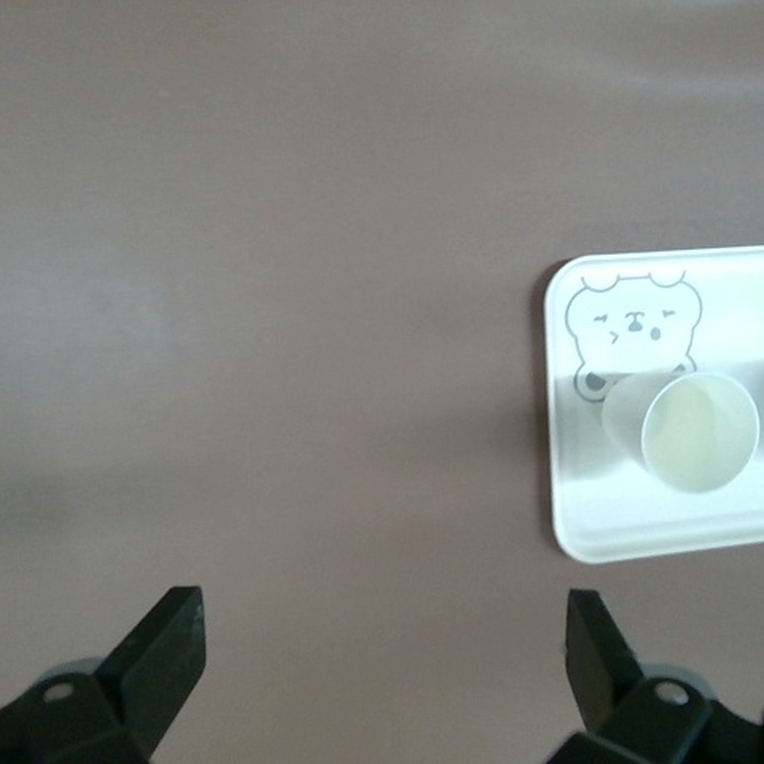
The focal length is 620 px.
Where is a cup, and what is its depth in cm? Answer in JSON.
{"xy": [689, 425], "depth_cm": 41.6}
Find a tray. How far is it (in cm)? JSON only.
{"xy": [753, 314], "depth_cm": 45.3}
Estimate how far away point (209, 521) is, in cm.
42.6
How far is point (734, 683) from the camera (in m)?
0.492
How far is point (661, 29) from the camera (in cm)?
42.1
